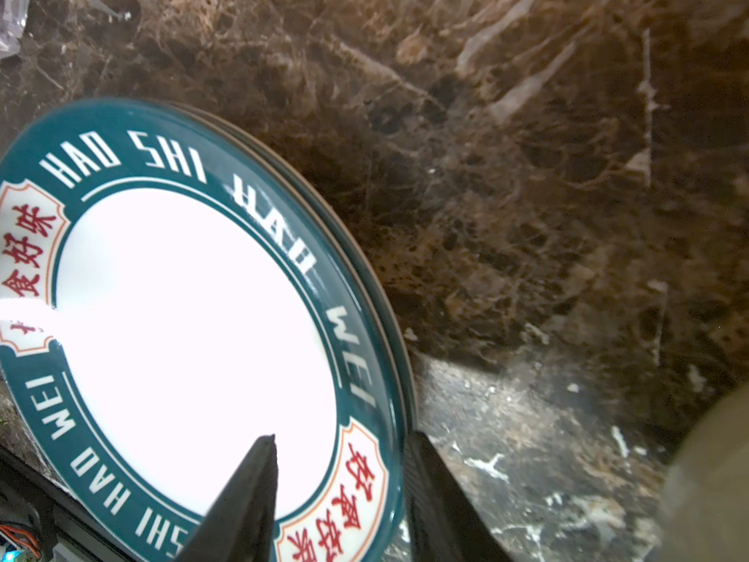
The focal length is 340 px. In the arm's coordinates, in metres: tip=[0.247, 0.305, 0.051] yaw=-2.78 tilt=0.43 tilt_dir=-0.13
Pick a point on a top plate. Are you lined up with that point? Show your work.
Top plate: at (187, 328)
Where the gripper would land: (355, 415)
Error right in the picture ~ -0.080 m
Error up in the picture ~ 0.010 m
Picture right, in the arm's axes = (cos(yaw), sin(yaw)) = (cos(-2.78), sin(-2.78)) = (-0.935, -0.354)
Picture up, in the arm's axes = (-sin(yaw), cos(yaw)) = (0.354, -0.935)
Move = error right * picture right + error up * picture up = -0.080 * (-0.935, -0.354) + 0.010 * (0.354, -0.935) = (0.078, 0.019) m
New position = tip + move = (0.247, 0.305) + (0.078, 0.019) = (0.325, 0.324) m
Length of the move = sqrt(0.078**2 + 0.019**2) = 0.080 m
Lined up (within 0.02 m)? 0.080 >= 0.02, so no
